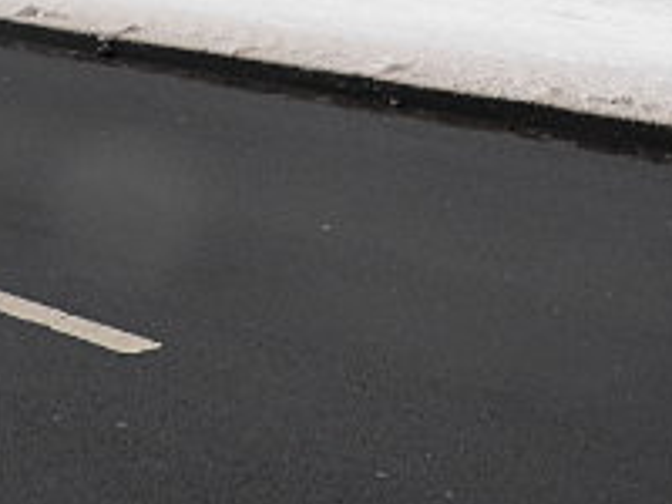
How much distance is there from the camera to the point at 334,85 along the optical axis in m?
11.7

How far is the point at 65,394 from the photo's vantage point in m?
6.08

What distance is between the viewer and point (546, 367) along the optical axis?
21.0 ft

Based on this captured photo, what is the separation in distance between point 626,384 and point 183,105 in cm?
551

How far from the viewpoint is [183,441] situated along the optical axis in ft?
18.5

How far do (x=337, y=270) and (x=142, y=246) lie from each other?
0.73 meters

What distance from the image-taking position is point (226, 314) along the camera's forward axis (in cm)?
698

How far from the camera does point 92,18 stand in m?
13.9

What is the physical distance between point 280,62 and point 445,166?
2.54 metres

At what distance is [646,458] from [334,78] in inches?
248

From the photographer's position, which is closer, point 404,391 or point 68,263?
point 404,391

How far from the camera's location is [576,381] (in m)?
6.25

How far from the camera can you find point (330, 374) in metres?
6.29

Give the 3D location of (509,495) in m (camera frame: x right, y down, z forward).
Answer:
(0.39, 0.55, 5.24)

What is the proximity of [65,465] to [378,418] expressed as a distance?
842mm

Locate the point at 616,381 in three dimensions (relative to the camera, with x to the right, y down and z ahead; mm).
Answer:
(748, 345, 6252)

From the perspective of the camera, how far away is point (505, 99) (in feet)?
35.4

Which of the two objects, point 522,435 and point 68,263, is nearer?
point 522,435

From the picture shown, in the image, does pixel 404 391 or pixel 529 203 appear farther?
pixel 529 203

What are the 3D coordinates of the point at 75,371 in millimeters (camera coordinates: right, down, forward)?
(-700, 321, 6312)

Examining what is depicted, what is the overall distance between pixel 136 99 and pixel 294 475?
642 cm
